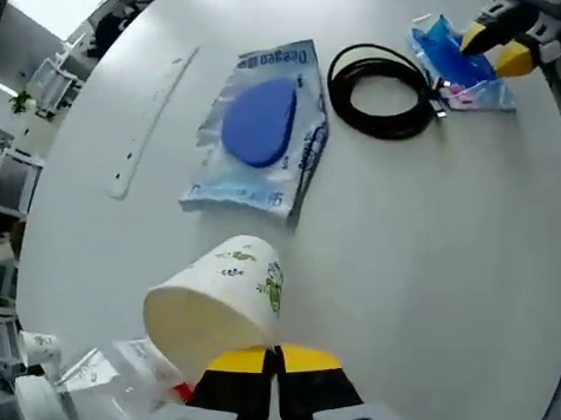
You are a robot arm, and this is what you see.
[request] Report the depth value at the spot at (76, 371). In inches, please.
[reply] ~2.9 in.
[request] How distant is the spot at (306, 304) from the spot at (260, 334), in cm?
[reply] ~10.4 cm.
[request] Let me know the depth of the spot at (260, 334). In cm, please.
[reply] ~9.2 cm.
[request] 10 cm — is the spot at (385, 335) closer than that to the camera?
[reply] Nope.
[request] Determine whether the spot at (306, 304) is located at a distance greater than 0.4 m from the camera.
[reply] Nope.
